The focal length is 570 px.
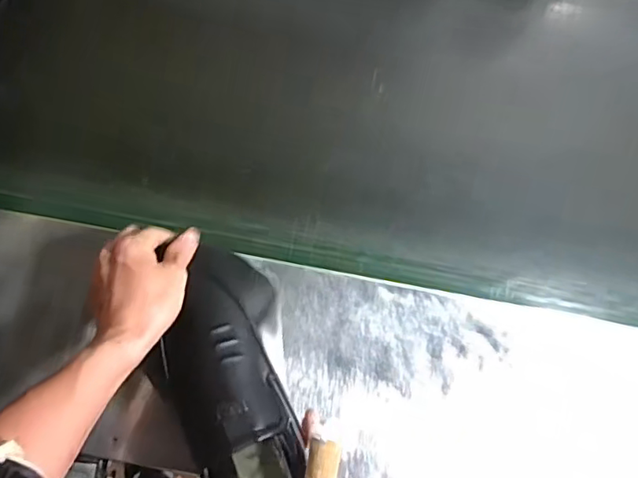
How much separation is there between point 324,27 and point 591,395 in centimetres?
50.8

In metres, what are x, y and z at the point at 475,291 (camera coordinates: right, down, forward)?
(0.164, 0.057, 0.660)

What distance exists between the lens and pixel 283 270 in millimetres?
578

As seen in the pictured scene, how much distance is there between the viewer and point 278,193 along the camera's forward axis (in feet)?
2.116

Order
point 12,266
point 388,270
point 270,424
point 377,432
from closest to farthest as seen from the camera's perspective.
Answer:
point 270,424
point 12,266
point 377,432
point 388,270

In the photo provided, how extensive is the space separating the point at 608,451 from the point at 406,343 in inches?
9.14

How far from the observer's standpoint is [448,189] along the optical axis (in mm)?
711

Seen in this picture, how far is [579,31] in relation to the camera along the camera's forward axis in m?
0.836

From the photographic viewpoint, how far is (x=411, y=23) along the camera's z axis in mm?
767

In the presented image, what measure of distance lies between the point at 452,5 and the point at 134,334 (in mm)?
627

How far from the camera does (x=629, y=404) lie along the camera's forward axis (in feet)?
2.139

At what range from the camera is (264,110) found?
67.1 centimetres

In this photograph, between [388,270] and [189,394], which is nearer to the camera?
[189,394]

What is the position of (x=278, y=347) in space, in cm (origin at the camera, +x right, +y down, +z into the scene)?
(-4.1, 10.3, 54.4)

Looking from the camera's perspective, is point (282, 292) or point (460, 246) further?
point (460, 246)

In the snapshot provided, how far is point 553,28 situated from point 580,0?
0.205 ft

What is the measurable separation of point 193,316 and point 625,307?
19.45 inches

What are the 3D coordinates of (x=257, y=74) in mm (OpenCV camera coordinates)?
(-77, -197, 681)

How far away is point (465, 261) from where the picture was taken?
67.9 centimetres

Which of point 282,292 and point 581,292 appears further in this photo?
point 581,292

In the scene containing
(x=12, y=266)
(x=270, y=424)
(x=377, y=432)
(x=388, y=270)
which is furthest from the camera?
(x=388, y=270)

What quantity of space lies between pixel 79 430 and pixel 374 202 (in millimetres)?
417

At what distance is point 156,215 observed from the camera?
0.596 m
